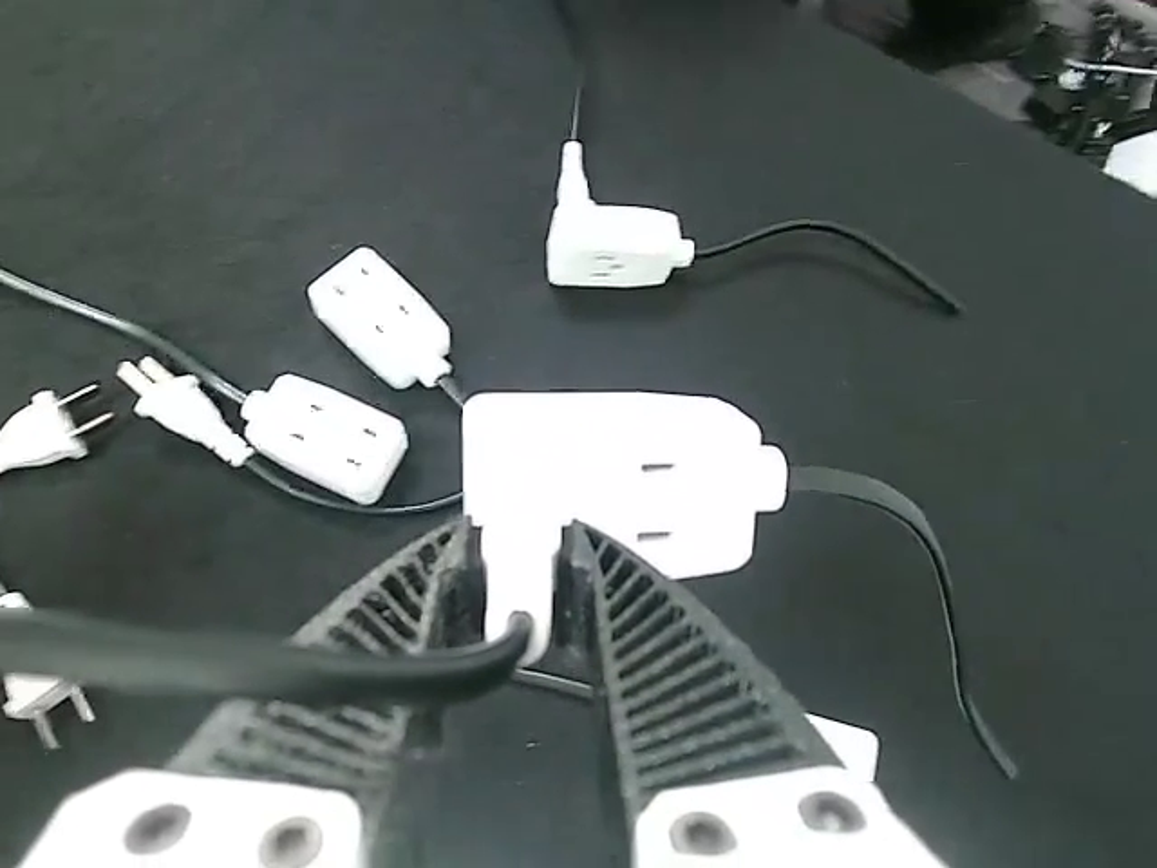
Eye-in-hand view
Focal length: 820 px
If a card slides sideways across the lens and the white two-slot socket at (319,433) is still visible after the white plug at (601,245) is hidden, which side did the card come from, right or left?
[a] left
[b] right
b
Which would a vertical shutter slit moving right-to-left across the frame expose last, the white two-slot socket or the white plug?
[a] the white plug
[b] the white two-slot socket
b
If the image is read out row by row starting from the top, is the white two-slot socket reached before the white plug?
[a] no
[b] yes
a
